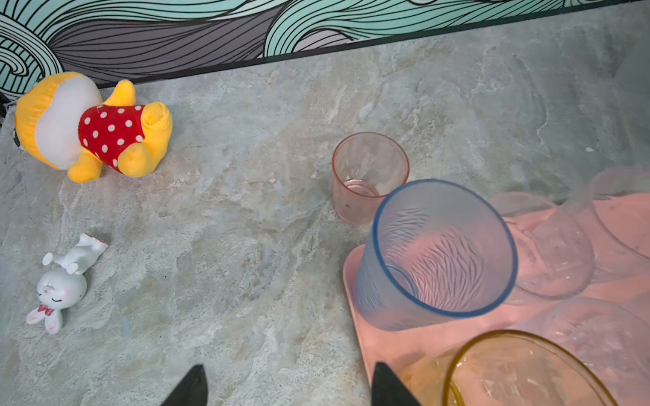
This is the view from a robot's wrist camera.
The distance between the lens and pixel 303,219 is 343 millimetres.
The estimated depth of pixel 125,345 from the camera is 265 millimetres.
Pixel 244,277 and pixel 183,211 sit about 113 millimetres from each other.
Looking at pixel 424,137 and pixel 183,211, the camera sits closer to pixel 183,211.
